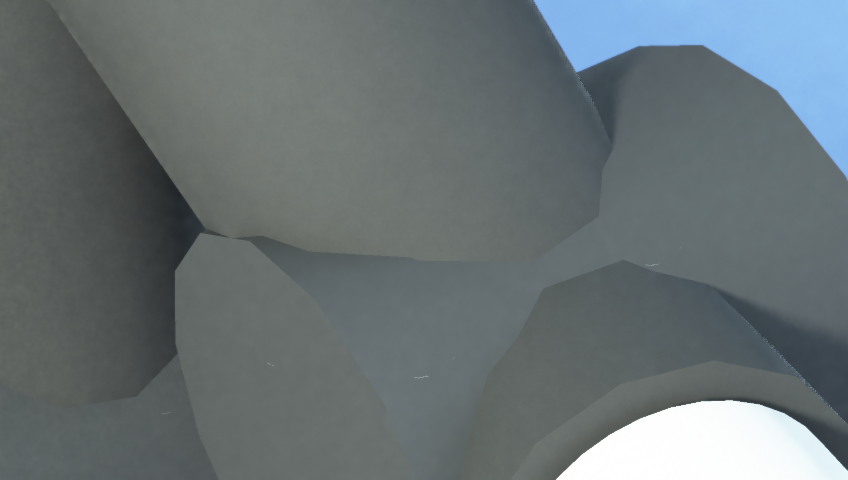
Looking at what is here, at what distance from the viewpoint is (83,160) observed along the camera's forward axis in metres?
0.43

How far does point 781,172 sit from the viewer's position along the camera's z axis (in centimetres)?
41.6

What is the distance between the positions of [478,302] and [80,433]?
12.8cm

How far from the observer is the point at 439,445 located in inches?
14.74

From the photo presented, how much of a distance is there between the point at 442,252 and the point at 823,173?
8.2 cm

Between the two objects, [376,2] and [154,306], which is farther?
[154,306]

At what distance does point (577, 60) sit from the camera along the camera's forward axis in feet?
8.81

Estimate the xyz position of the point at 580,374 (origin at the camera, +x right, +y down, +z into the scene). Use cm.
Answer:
(2.7, 2.3, 36.8)

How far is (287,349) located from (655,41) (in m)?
2.35

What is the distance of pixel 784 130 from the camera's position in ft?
1.39

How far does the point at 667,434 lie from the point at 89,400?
0.544 ft

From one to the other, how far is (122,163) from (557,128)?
0.316 ft

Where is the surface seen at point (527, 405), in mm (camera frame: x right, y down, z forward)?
(18, 29, 369)

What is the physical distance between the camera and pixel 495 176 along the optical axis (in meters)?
0.39

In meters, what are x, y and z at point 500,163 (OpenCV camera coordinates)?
(0.014, -0.014, 0.389)

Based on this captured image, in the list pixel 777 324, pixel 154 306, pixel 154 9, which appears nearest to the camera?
pixel 154 9

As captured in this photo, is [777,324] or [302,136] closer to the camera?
[302,136]

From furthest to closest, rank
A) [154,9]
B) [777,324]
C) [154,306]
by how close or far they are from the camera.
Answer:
1. [154,306]
2. [777,324]
3. [154,9]

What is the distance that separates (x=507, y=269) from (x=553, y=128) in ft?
0.09

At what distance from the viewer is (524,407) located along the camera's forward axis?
0.37m

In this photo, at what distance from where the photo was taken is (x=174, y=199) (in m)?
0.46

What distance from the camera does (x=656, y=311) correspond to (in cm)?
38.1

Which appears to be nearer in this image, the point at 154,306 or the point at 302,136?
the point at 302,136
